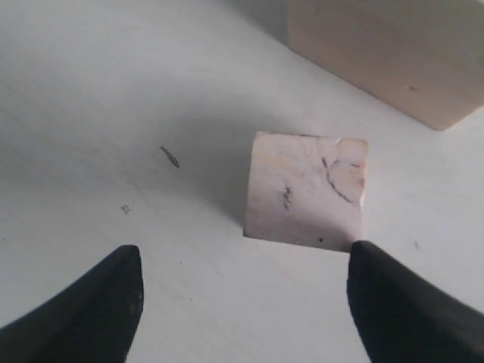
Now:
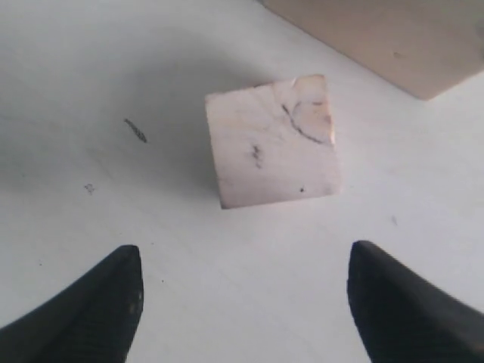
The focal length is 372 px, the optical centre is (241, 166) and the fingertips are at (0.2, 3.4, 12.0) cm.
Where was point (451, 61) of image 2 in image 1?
[462, 92]
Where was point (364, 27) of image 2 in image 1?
[382, 65]
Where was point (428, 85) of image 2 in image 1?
[443, 117]
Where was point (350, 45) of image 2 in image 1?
[370, 83]
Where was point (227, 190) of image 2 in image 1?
[252, 220]
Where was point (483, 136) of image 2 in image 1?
out of view
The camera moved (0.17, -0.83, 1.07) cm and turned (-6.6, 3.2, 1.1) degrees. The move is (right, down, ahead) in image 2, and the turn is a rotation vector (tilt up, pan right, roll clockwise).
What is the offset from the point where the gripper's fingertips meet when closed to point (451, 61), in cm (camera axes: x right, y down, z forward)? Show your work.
Same point in image 1: (462, 92)
Lens distortion: small
Without the rotation = (462, 92) rotated by (6.6, -3.2, -1.1) degrees = (439, 45)
Disparity in y = 45 − 61 = -16 px
Pixels from centre = 45 − 166 = -121 px
Depth = (focal length × move down − pixels from centre × move ahead) ÷ disparity = (372 × (-0.83) − (-121) × 1.07) ÷ (-16) = (-308.76 − (-129.47)) ÷ (-16) = -179.29 ÷ (-16) = 11.2 cm
Right of the camera = (x − centre x) × depth ÷ focal length = (451 − 241) × 11.2 ÷ 372 = 6.3 cm
Down from the camera = (y − centre y) × depth ÷ focal length = (61 − 166) × 11.2 ÷ 372 = -3.2 cm
Offset = (right, down, depth) − fingertips = (6.3, -3.2, 11.2) − (0.2, 3.4, 12.0) = (6.1, -6.6, -0.8) cm
Between the fingers? no
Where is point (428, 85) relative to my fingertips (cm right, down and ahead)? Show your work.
Same point in image 1: (443, 117)
Lens distortion: small
Without the rotation = (443, 117) rotated by (6.6, -3.2, -1.1) degrees = (420, 71)
Disparity in y = 71 − 85 = -14 px
Pixels from centre = 71 − 166 = -95 px
Depth = (focal length × move down − pixels from centre × move ahead) ÷ disparity = (372 × (-0.83) − (-95) × 1.07) ÷ (-14) = (-308.76 − (-101.65)) ÷ (-14) = -207.11 ÷ (-14) = 14.8 cm
Right of the camera = (x − centre x) × depth ÷ focal length = (428 − 241) × 14.8 ÷ 372 = 7.4 cm
Down from the camera = (y − centre y) × depth ÷ focal length = (85 − 166) × 14.8 ÷ 372 = -3.2 cm
Offset = (right, down, depth) − fingertips = (7.4, -3.2, 14.8) − (0.2, 3.4, 12.0) = (7.2, -6.6, 2.8) cm
Between the fingers? no
